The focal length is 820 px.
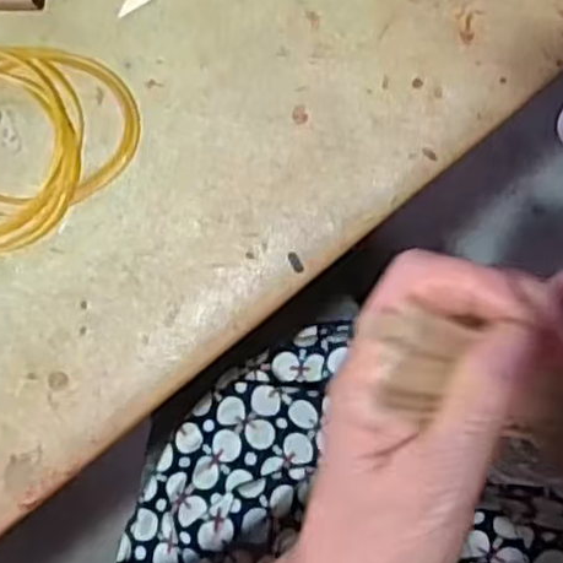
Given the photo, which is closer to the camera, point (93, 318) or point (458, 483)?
point (458, 483)

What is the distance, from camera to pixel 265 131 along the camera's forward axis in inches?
11.13

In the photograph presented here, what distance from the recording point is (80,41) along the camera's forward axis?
0.293 meters

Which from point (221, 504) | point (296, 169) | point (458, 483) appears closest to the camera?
point (458, 483)

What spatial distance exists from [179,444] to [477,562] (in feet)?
0.622

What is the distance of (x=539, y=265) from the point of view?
3.265 feet

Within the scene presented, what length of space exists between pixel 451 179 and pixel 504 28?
0.724 m

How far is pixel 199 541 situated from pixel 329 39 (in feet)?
0.969

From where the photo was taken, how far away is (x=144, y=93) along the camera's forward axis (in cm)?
28.9

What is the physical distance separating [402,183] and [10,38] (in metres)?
0.149

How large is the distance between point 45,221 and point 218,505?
227mm

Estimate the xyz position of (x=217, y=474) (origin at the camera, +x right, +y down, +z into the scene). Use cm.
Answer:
(-3.3, 10.4, 47.6)

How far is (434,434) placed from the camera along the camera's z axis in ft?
0.820

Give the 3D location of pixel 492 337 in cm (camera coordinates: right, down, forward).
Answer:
(6.2, 1.6, 23.9)

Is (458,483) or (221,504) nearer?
(458,483)

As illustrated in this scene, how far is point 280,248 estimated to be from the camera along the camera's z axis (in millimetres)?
282

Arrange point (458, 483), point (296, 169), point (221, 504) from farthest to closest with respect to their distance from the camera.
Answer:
point (221, 504) → point (296, 169) → point (458, 483)

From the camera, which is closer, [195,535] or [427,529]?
[427,529]

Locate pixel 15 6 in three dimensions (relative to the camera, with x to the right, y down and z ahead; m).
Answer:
(-0.093, -0.097, 0.290)

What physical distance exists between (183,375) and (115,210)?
6.2 centimetres

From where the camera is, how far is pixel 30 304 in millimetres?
298

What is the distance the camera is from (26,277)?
0.980ft

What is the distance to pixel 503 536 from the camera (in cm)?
36.2
